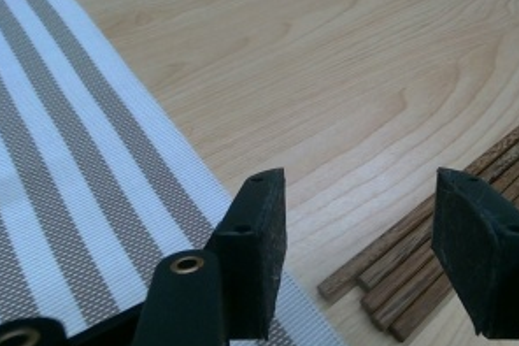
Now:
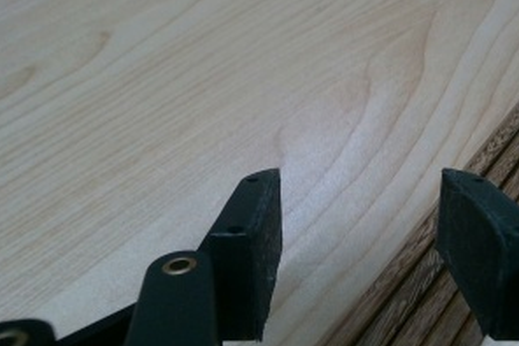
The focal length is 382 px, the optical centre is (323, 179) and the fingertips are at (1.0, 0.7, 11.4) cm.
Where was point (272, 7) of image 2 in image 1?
[392, 21]
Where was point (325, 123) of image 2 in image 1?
[420, 105]
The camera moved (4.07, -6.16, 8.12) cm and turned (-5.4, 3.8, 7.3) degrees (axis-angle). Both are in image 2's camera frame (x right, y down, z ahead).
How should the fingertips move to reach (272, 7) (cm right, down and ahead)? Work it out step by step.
Match in image 1: (392, 21)
Lens distortion: small
With the camera's turn undone = (392, 21) rotated by (5.4, -3.8, -7.3) degrees = (345, -28)
Disparity in x = 345 − 272 = 73 px
Pixels from centre = 345 − 323 = 22 px
Depth = (focal length × move right − pixels from centre × move ahead) / disparity = (382 × 4.07 − 22 × 8.12) / 73 = (1554.74 − 178.64) / 73 = 1376.1 / 73 = 18.9 cm
Right of the camera = (x − centre x) × depth / focal length = (272 − 323) × 18.9 / 382 = -2.5 cm
Down from the camera = (y − centre y) × depth / focal length = (7 − 179) × 18.9 / 382 = -8.5 cm
From the fingertips = (right, down, depth) − fingertips = (-2.5, -8.5, 18.9) − (1.0, 0.7, 11.4) = (-3.5, -9.2, 7.5) cm
Between the fingers? no
